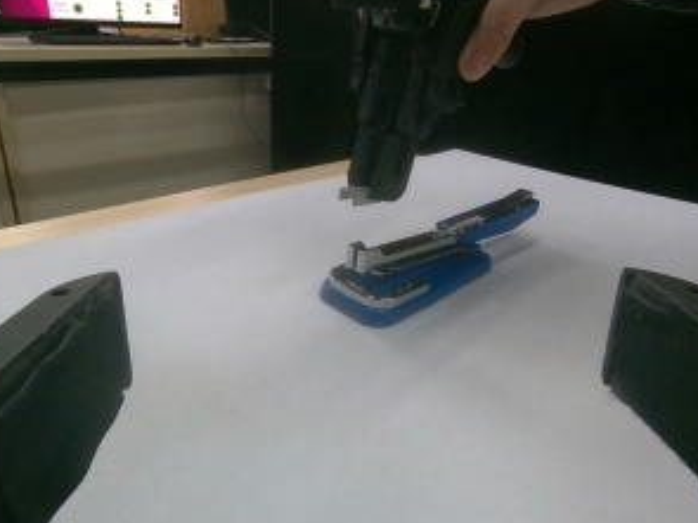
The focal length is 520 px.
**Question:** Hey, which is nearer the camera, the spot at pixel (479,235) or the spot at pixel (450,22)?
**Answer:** spot at pixel (450,22)

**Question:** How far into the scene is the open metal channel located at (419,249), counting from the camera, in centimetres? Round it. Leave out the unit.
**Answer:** 35

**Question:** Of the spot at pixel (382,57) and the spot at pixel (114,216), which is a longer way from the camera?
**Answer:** spot at pixel (114,216)

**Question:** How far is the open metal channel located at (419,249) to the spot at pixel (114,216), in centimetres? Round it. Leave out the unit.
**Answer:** 29

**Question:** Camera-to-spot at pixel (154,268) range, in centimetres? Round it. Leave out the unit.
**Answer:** 36

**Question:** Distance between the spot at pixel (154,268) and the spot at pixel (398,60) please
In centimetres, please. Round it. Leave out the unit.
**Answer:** 21

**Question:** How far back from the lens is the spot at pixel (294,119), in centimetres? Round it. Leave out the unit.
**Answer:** 137

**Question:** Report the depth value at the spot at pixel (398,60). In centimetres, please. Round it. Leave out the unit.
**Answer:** 30

